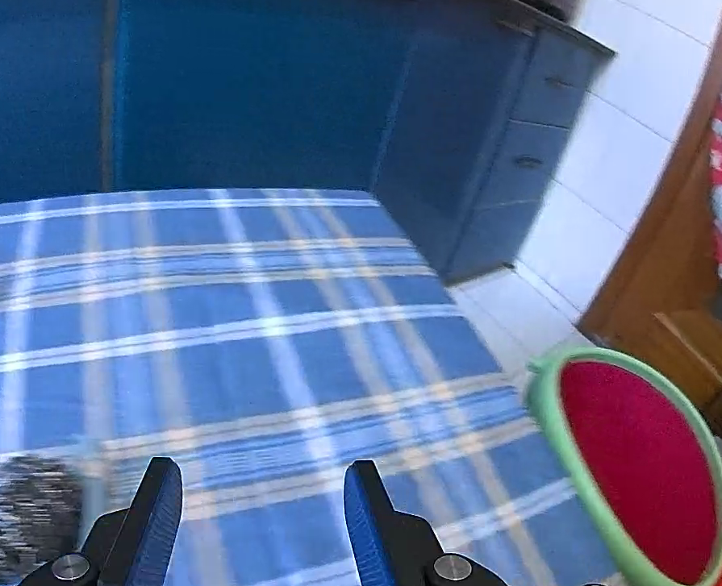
The front-to-back separation from point (16, 444) back to point (263, 209) is 0.217 meters.
Point (325, 500) appears at a camera distance of 0.217 meters.
Along the camera's viewing axis, point (665, 230) is 1.169 meters out.
